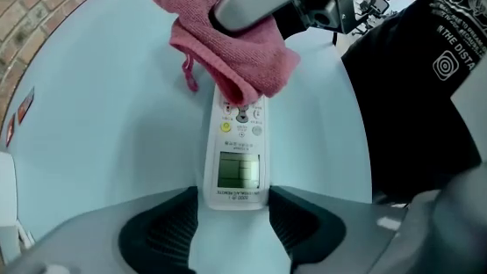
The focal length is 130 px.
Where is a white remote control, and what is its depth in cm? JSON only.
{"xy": [236, 162], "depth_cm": 9.5}
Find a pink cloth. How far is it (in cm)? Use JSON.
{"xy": [250, 66], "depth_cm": 8.3}
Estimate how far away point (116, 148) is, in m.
0.10
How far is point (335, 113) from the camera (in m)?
0.15
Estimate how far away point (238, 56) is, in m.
0.08
